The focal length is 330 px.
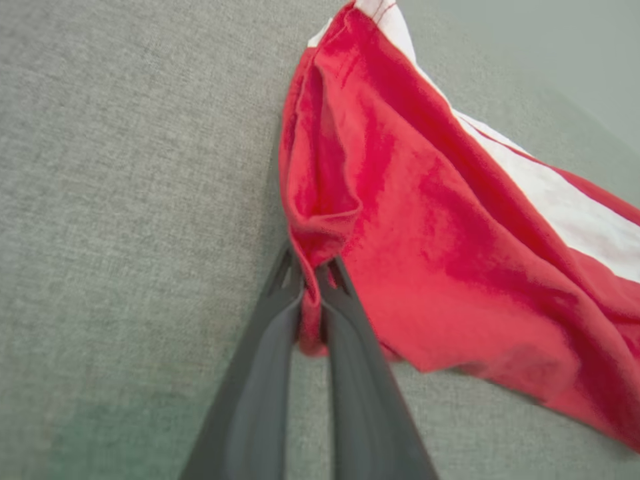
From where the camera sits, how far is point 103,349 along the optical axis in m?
0.088

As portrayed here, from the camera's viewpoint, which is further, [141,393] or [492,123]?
[492,123]

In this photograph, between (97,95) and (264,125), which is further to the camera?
(264,125)

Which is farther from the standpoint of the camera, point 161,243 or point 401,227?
point 401,227

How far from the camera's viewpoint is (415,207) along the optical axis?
14.6 centimetres

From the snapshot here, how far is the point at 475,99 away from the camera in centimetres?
23.3

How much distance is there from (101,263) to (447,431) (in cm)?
14.2

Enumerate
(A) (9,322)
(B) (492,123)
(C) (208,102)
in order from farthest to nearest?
(B) (492,123) > (C) (208,102) > (A) (9,322)

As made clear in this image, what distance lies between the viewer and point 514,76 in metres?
0.300

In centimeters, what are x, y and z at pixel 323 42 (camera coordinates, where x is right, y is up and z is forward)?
(0.2, 9.7, 15.4)

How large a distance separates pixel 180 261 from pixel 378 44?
0.461ft

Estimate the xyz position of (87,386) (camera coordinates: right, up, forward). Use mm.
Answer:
(-63, -40, 84)

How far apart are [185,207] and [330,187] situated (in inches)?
2.19

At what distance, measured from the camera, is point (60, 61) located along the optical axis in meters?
0.103

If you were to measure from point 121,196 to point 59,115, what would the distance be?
0.034 m

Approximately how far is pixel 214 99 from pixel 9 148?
7.1 centimetres

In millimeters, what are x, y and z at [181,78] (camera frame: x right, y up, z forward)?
(-55, 65, 123)

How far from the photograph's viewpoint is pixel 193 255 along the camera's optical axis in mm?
106

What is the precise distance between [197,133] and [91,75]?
0.041 meters

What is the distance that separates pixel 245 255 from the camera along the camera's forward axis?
11.4 cm

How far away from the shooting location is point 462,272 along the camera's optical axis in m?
0.152

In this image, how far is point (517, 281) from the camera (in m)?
0.155

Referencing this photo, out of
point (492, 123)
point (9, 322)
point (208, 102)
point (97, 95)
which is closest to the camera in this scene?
point (9, 322)
